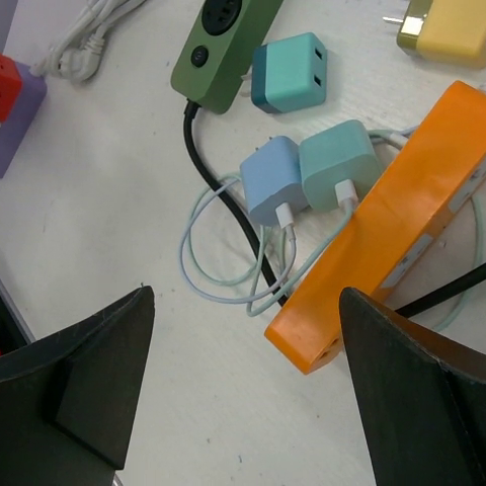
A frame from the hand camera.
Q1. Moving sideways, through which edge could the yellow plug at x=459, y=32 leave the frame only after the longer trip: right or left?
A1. left

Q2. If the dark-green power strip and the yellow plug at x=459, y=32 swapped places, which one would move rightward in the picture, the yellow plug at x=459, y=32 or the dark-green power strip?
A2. the dark-green power strip

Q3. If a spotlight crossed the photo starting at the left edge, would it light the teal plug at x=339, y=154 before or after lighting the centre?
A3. after

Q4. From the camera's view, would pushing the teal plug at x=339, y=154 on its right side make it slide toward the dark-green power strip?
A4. yes

